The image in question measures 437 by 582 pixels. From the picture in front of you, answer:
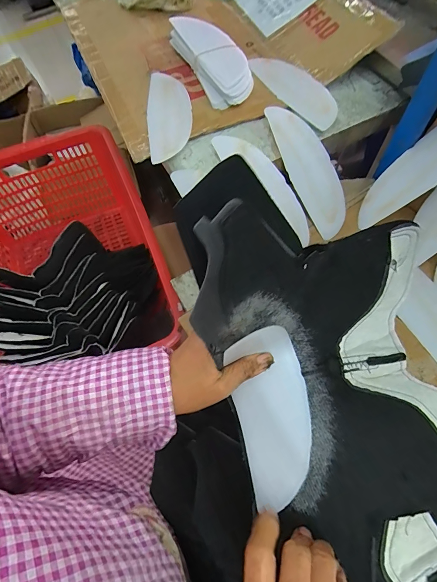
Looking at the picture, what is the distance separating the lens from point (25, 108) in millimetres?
1295

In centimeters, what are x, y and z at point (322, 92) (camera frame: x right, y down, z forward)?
(16.9, -32.1, 54.2)

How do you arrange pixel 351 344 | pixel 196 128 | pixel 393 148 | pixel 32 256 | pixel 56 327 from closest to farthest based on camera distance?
pixel 351 344
pixel 393 148
pixel 196 128
pixel 56 327
pixel 32 256

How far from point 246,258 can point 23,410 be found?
0.748 feet

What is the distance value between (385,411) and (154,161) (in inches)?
17.40

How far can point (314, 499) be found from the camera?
0.288m

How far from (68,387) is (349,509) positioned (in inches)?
10.21

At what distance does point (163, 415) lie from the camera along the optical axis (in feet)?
0.977

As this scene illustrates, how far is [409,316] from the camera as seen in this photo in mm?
423

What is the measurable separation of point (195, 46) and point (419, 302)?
0.545 meters

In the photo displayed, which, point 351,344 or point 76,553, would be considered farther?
point 351,344

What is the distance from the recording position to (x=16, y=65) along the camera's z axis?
137.2cm

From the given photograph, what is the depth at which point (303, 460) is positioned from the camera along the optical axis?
299 millimetres

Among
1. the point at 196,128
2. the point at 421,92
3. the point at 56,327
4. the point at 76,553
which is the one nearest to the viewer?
the point at 76,553

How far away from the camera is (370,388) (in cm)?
31.0

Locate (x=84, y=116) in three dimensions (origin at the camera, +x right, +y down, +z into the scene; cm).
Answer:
(-48.7, -63.5, 121.7)

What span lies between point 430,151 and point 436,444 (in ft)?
1.199

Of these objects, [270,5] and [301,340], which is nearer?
[301,340]

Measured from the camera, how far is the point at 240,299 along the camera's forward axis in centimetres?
25.3

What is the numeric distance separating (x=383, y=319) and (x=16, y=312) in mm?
634

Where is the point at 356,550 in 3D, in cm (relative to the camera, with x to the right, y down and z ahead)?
(11.0, 20.8, 26.8)

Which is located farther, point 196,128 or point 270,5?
point 270,5

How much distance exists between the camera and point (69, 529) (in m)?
0.216
